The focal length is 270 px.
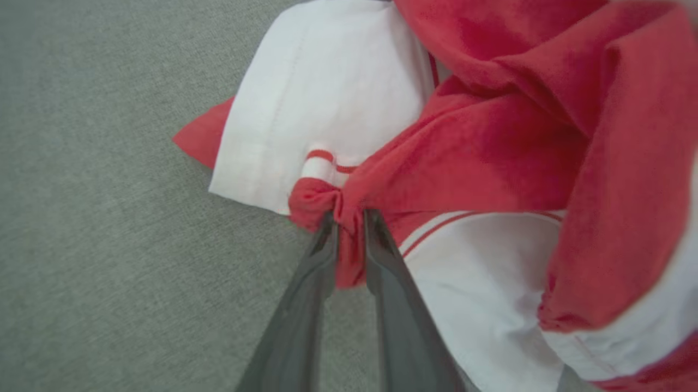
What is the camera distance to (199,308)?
100 millimetres

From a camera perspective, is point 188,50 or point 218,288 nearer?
point 218,288

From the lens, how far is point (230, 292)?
0.337ft

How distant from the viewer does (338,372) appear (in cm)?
10.1

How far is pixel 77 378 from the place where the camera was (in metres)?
0.090

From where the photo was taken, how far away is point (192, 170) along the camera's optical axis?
11.5 cm

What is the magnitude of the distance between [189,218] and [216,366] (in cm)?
5.7

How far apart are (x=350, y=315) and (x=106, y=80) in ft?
0.520

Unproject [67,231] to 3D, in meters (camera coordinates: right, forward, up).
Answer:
(-0.112, 0.103, -0.017)

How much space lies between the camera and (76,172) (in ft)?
0.362

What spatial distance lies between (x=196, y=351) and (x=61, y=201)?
3.31 inches

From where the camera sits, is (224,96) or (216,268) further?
(224,96)

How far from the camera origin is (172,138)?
118mm

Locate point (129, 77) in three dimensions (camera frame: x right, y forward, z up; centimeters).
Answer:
(-10.6, 12.7, 5.4)

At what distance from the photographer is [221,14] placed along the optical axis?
14.6cm

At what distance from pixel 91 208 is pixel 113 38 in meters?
0.094
